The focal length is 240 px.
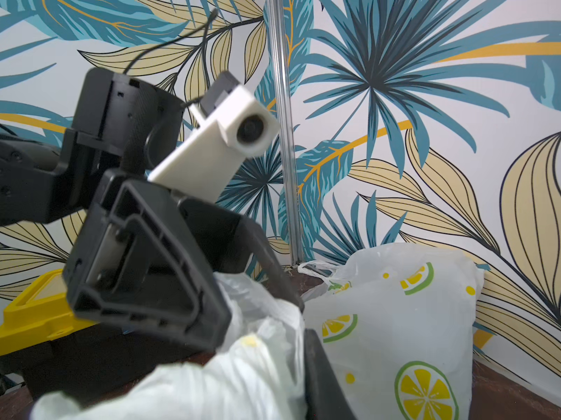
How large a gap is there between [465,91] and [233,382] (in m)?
0.483

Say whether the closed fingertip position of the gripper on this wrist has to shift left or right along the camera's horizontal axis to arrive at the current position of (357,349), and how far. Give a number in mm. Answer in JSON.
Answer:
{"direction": "right", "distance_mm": 100}

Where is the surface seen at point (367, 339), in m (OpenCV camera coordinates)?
(0.121, 0.166, 0.325)

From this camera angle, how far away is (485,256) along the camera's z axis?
384 mm

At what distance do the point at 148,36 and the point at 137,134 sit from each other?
50.3 cm

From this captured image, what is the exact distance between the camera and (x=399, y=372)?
0.282 meters

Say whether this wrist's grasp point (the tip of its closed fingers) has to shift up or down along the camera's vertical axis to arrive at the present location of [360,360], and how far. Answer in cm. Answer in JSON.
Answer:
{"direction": "down", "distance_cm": 13.3}

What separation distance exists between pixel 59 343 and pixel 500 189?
2.287 ft

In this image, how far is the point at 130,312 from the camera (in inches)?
4.23

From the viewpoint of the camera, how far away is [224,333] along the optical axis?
8.9 centimetres

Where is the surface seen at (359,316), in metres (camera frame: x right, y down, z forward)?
(0.123, 0.153, 0.364)

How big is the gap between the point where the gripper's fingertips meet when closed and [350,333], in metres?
0.287

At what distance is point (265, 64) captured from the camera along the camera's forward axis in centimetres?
69.4

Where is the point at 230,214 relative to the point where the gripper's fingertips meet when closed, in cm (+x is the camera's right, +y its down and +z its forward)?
(-3.8, -4.7, 7.6)

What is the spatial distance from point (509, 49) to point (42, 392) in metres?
0.821

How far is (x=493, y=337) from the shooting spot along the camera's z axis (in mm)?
393

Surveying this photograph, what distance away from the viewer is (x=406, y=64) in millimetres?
432

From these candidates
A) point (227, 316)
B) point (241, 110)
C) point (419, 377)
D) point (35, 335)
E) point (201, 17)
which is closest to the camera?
point (227, 316)

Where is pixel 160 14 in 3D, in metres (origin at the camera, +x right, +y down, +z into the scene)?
(-0.274, -0.417, 0.540)

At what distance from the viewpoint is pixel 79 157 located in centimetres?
18.8

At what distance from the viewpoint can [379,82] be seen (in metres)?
0.481

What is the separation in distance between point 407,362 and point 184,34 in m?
0.744

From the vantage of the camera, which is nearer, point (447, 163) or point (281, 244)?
point (447, 163)

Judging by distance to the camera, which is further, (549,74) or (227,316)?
(549,74)

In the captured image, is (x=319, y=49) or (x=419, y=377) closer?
(x=419, y=377)

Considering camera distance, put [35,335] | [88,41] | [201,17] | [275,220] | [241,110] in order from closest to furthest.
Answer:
[241,110] → [35,335] → [88,41] → [201,17] → [275,220]

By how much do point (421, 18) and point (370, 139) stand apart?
0.208 metres
